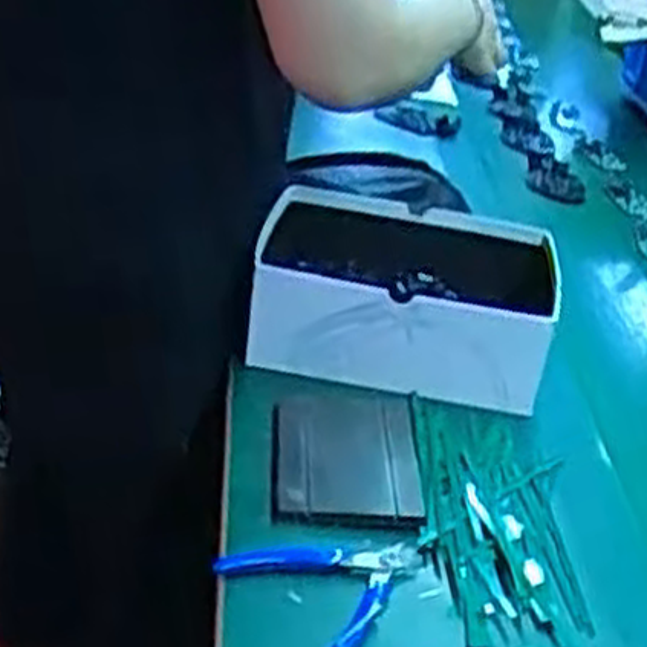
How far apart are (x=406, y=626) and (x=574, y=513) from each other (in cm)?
19.9

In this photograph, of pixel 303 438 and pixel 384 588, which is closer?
pixel 384 588

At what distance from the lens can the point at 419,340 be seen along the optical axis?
0.979m

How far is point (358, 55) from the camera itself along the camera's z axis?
0.995 m

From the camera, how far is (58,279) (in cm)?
129.4

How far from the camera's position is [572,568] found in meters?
0.806

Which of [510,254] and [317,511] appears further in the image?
[510,254]

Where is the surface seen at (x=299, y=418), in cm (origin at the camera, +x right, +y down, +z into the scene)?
(-1.9, 7.4, 94.7)

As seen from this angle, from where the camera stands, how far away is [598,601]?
783mm

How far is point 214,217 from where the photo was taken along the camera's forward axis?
1.301 meters

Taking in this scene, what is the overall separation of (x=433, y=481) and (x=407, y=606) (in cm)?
13.9

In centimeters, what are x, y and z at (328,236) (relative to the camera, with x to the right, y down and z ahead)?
(0.5, -7.6, 109.7)

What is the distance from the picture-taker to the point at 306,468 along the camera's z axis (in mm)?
858

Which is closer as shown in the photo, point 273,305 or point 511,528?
point 511,528

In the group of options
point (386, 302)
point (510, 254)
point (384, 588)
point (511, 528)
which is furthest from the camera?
point (510, 254)

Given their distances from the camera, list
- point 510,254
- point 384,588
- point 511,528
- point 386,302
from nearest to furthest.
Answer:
1. point 384,588
2. point 511,528
3. point 386,302
4. point 510,254

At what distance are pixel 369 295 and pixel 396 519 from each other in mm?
211

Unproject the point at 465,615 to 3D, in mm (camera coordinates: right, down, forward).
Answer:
(90, 184, 747)

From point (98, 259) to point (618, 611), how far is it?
28.41 inches

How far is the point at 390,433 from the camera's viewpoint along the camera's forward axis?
2.982 ft

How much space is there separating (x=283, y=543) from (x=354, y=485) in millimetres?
81

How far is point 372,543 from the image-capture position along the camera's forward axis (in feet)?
2.594

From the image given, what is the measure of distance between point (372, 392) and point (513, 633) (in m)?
0.286
